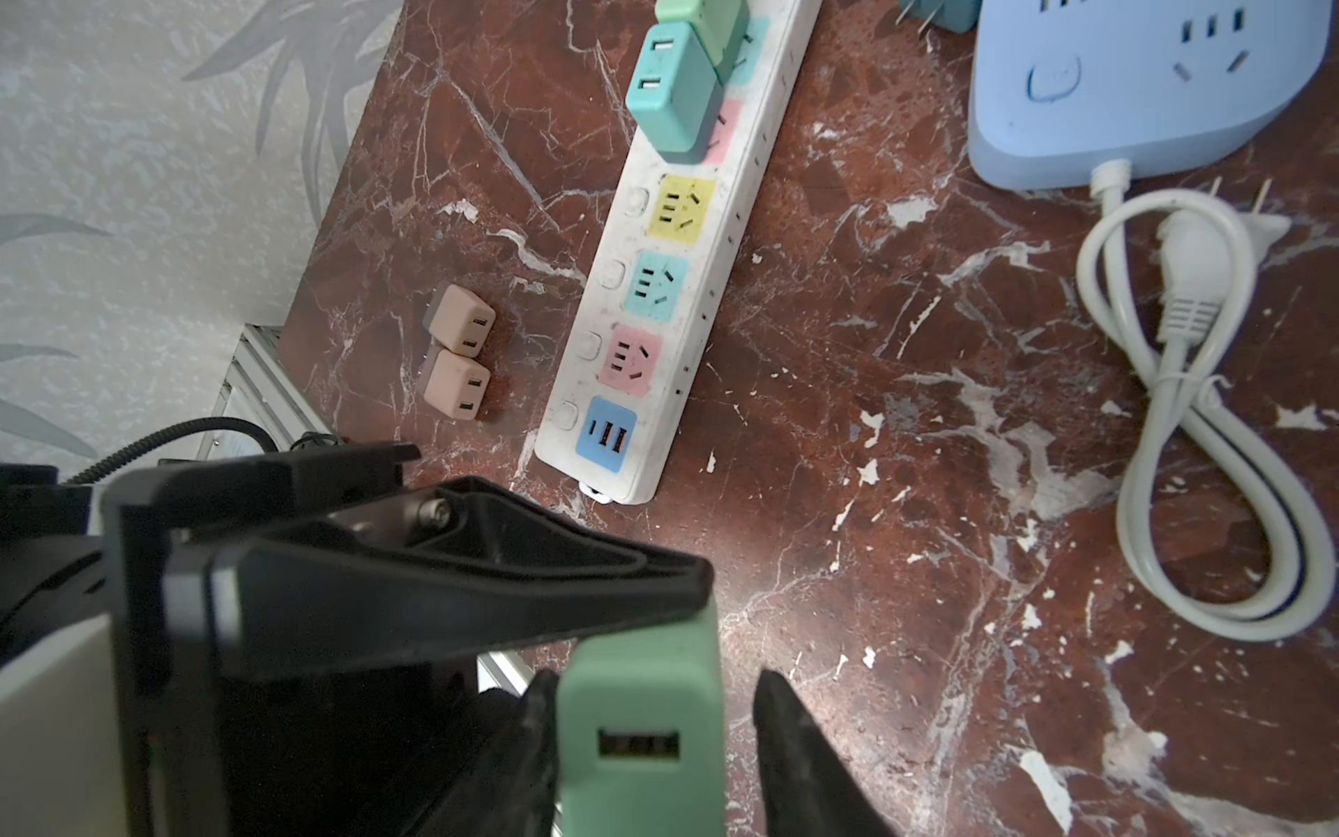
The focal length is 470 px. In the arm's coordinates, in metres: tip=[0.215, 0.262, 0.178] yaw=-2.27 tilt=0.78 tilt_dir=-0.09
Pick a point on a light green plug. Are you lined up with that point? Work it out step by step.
Light green plug: at (639, 687)
Going straight down, the gripper lands at: (812, 571)
Offset right in the image ≈ 0.009 m (as if seen from straight overhead; perspective puts the point's pixel left of the landing spot)
Offset up in the image ≈ 0.008 m (as if seen from straight overhead; perspective puts the point's pixel below the landing spot)
Image right, in the arm's axes = (cos(yaw), sin(yaw)) = (cos(-2.27), sin(-2.27)) = (-0.644, -0.765)
Image up, in the arm's axes = (-sin(yaw), cos(yaw)) = (0.765, -0.644)
Move = offset right · image right + offset up · image up = 0.009 · (-0.644, -0.765) + 0.008 · (0.765, -0.644) = (0.000, -0.012) m
New position = tip + move = (0.215, 0.262) + (0.000, -0.012) = (0.215, 0.250) m
Length of the move = √(0.000² + (-0.012)²) = 0.012 m
Lined up (within 0.02 m)? 0.012 < 0.02, so yes
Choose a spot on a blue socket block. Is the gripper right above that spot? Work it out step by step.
Blue socket block: at (611, 423)
Going straight down, the gripper lands at: (812, 571)
Offset right in the image ≈ -0.102 m
Offset up in the image ≈ 0.076 m
Image right, in the arm's axes = (cos(yaw), sin(yaw)) = (cos(-2.27), sin(-2.27)) = (-0.644, -0.765)
Image up, in the arm's axes = (-sin(yaw), cos(yaw)) = (0.765, -0.644)
Move = offset right · image right + offset up · image up = -0.102 · (-0.644, -0.765) + 0.076 · (0.765, -0.644) = (0.124, 0.029) m
New position = tip + move = (0.215, 0.262) + (0.124, 0.029) = (0.339, 0.291) m
Length of the move = √(0.124² + 0.029²) = 0.127 m
Lined up (within 0.02 m)? 0.127 ≥ 0.02, so no
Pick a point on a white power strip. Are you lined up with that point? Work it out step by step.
White power strip: at (681, 210)
Going straight down, the gripper lands at: (812, 571)
Offset right in the image ≈ -0.054 m
Offset up in the image ≈ 0.186 m
Image right, in the arm's axes = (cos(yaw), sin(yaw)) = (cos(-2.27), sin(-2.27)) = (-0.644, -0.765)
Image up, in the arm's axes = (-sin(yaw), cos(yaw)) = (0.765, -0.644)
Move = offset right · image right + offset up · image up = -0.054 · (-0.644, -0.765) + 0.186 · (0.765, -0.644) = (0.177, -0.078) m
New position = tip + move = (0.215, 0.262) + (0.177, -0.078) = (0.392, 0.184) m
Length of the move = √(0.177² + (-0.078)²) = 0.193 m
Lined up (within 0.02 m)? 0.193 ≥ 0.02, so no
